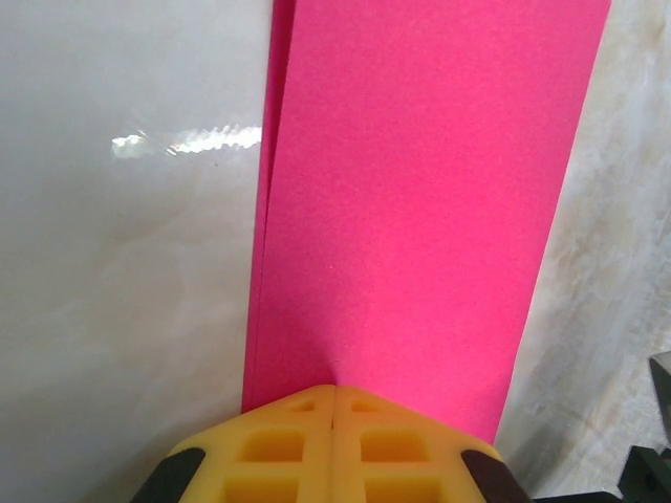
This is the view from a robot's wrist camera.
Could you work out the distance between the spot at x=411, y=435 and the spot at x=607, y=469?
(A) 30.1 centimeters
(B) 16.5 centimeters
A
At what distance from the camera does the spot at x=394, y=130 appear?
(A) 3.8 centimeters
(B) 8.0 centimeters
B
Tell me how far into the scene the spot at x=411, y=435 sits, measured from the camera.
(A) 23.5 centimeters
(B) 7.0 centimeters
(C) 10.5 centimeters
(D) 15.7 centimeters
B
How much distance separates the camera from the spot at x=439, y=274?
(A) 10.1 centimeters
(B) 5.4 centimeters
A
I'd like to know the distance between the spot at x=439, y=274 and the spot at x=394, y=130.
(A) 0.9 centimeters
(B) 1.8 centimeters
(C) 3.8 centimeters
C
